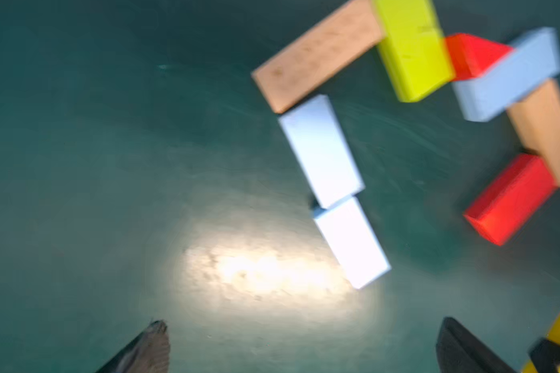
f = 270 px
Relative to the tan block seen at [349, 31], is the light blue block seen at [309, 123] up or down in the image? -> Down.
The skewed blue block seen at [485, 95] is fixed in place; which horizontal direction should the light blue block seen at [309, 123] be shifted to reach it? -> Right.
Is the tan block seen at [349, 31] narrower than 6 cm or not? Return a boolean. -> True
Without touching the camera, which way should the lime green block seen at [413, 48] be moved sideways so that it's centred horizontally in the frame? -> Left.
Tell me the move, in the camera's own directions (left/right, up/down, forward/back), that brings the tan block seen at [349, 31] to where the skewed blue block seen at [485, 95] is. -> Right by 9.0 cm / down by 2.8 cm / forward by 2.1 cm.
Looking at the gripper camera image, is the light blue block seen at [309, 123] wider than 2 cm? Return a boolean. -> True
